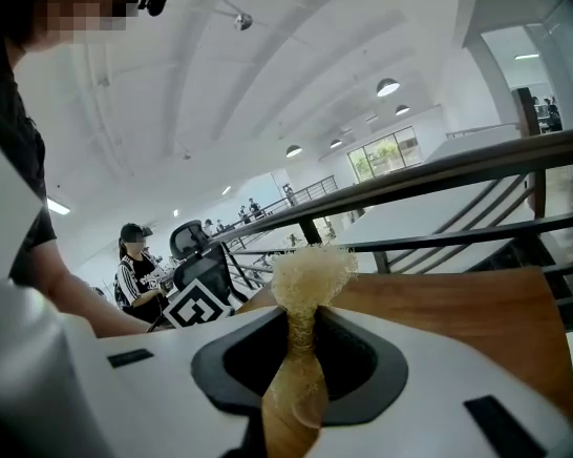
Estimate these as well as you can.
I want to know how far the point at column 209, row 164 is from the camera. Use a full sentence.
In this image, the depth of the point at column 209, row 164 is roughly 443.9 centimetres.
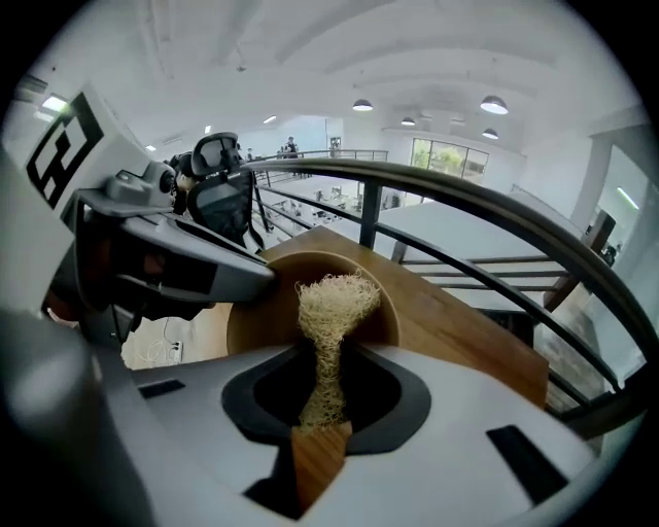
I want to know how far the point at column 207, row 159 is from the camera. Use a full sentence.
In this image, the depth of the point at column 207, row 159 is roughly 52.7 centimetres.
